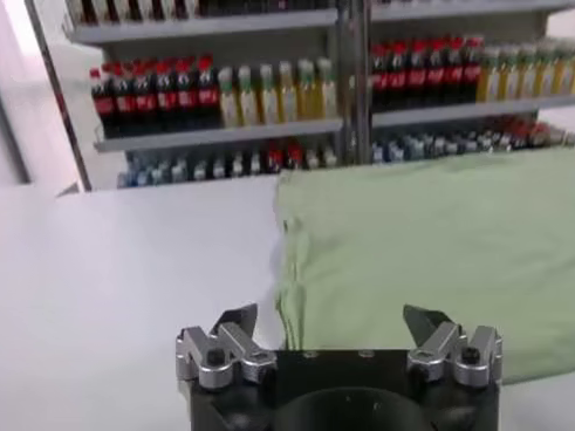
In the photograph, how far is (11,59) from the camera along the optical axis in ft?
6.48

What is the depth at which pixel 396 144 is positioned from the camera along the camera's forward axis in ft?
5.27

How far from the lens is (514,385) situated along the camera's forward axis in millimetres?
241

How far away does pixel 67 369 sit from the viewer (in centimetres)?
30.0

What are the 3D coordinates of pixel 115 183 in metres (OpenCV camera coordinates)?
(-0.703, -0.131, 1.617)

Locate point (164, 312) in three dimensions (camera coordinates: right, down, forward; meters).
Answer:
(-0.110, 0.087, 0.352)

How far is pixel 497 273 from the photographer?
34.7 cm

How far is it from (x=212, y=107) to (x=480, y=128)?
3.781ft

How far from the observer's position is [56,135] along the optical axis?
7.034 feet

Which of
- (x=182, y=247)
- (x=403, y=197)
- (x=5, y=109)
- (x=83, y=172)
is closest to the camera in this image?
(x=182, y=247)

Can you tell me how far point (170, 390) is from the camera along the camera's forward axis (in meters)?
0.27

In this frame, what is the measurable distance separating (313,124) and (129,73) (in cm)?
66.5

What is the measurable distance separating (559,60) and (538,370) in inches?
62.73

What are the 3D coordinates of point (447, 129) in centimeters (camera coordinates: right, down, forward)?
(71.5, -38.2, 168.4)

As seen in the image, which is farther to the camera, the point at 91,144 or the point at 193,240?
the point at 91,144

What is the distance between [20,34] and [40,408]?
2233mm

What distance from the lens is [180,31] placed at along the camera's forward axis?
1.30m

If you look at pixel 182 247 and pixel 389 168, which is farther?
pixel 389 168

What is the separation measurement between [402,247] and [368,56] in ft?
3.40

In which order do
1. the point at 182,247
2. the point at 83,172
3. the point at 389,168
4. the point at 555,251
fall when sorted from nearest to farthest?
the point at 555,251 → the point at 182,247 → the point at 389,168 → the point at 83,172

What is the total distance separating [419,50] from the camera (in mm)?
1385

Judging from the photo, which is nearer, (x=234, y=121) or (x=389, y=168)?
(x=389, y=168)

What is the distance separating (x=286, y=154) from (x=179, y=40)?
620 mm
